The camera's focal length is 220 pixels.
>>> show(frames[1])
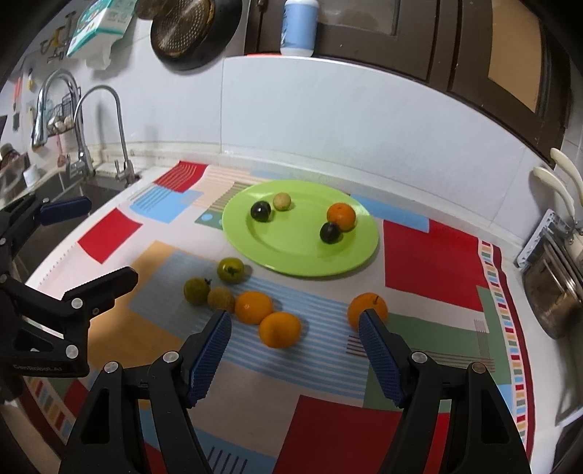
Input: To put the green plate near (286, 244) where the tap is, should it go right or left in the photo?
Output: left
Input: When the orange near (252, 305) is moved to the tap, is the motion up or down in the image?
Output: up
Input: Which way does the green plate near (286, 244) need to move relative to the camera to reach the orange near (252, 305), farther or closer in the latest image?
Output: closer
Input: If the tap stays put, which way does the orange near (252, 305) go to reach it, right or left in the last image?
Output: left
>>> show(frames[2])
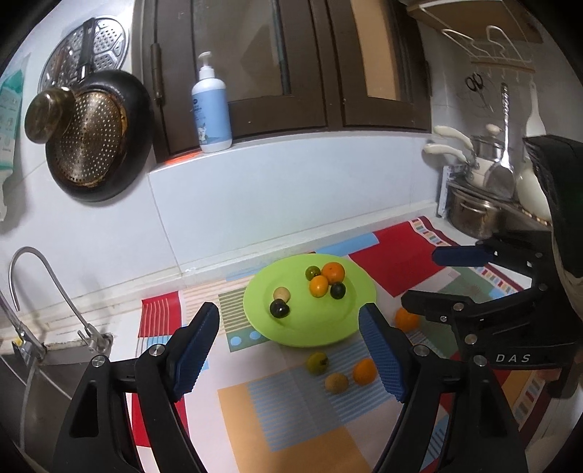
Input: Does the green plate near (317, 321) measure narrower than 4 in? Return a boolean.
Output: false
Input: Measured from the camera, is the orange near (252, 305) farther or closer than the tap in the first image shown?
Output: closer
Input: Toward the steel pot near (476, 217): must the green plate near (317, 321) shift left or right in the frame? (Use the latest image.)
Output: right
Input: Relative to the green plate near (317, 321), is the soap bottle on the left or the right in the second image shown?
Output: left
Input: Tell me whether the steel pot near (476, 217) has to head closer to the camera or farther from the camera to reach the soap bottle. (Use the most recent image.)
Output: closer
